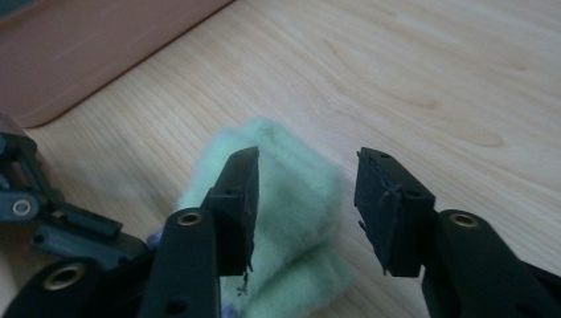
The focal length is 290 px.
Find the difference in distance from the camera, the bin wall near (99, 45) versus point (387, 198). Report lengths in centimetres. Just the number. 13.0
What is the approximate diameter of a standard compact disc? About 12 centimetres
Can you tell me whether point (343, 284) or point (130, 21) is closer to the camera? point (343, 284)
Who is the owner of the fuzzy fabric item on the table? The photo does not indicate who owns it.
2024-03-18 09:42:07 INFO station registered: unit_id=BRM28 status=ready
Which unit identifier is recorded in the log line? The recorded unit identifier is BRM28.
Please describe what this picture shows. The picture shows the dark jaws of a gripper above a soft, fuzzy piece of fabric on a wood-grain surface, with part of a container visible in the upper left corner.
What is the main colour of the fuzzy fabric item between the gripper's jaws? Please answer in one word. Green
